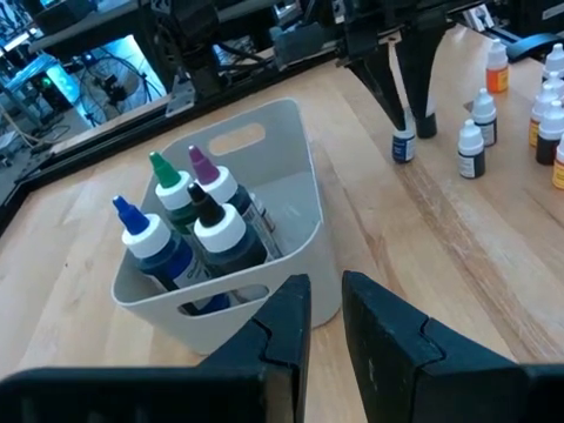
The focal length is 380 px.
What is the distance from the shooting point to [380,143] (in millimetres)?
382

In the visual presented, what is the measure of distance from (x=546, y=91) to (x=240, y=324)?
27.6 cm

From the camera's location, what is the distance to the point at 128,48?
3.098m

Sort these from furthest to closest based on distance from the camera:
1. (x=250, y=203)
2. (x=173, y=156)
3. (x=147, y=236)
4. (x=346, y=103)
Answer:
(x=346, y=103) → (x=173, y=156) → (x=250, y=203) → (x=147, y=236)

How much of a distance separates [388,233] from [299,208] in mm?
89

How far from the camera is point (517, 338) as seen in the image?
0.207 m

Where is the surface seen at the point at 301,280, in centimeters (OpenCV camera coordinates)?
(0.5, 1.8, 9.9)

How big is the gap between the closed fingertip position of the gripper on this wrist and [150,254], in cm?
15.6

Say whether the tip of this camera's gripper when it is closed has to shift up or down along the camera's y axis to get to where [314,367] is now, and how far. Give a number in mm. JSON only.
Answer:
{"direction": "down", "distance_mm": 78}

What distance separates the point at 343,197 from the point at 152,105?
1.606 feet

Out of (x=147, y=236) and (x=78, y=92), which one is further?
(x=78, y=92)

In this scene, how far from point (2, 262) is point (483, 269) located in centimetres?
56.4

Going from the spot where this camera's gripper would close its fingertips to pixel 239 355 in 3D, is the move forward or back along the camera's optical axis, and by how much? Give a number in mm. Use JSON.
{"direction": "back", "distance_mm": 48}

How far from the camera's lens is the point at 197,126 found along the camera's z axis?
0.583m

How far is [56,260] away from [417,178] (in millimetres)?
414

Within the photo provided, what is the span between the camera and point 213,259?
21.9 centimetres

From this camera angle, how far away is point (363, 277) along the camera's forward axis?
0.331ft

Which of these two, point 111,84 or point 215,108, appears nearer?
point 215,108

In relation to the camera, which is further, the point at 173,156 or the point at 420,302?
the point at 173,156

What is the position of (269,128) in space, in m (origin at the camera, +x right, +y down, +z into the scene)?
(-0.011, -0.076, 0.352)

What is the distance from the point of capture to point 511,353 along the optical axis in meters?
0.203

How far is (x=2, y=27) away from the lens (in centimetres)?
368.0

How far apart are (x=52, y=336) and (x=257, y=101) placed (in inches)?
15.59

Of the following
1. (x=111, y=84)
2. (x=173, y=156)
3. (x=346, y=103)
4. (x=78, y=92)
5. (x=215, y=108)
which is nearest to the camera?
(x=173, y=156)

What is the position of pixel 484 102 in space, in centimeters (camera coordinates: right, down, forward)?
(16.1, -8.6, 29.9)

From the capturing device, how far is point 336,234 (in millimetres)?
315

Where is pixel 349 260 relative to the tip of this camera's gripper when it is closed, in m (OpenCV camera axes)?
(0.040, 0.017, 0.181)
